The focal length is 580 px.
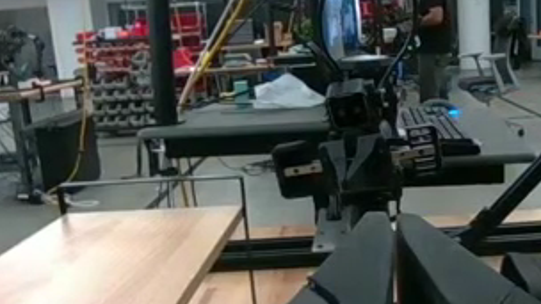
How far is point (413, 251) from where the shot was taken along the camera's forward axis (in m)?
0.086

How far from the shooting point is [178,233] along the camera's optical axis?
0.785 metres

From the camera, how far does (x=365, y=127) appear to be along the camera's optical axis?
1.854 ft

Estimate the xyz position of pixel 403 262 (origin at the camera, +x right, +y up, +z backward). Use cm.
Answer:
(2.0, -1.7, -8.7)

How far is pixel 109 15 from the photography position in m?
4.702

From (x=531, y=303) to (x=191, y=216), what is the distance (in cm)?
78.3

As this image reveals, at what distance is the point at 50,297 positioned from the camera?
66.3 cm

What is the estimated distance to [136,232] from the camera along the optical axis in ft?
2.659

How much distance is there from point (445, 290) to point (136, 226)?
2.574 feet

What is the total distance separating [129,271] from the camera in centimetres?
69.7

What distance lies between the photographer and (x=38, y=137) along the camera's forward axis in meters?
3.849

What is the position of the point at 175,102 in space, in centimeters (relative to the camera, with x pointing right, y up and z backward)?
(-19.0, 10.2, -120.8)

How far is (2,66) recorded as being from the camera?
437.2 centimetres

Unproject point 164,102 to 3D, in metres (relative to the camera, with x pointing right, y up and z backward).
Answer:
(-0.209, 0.101, -1.195)
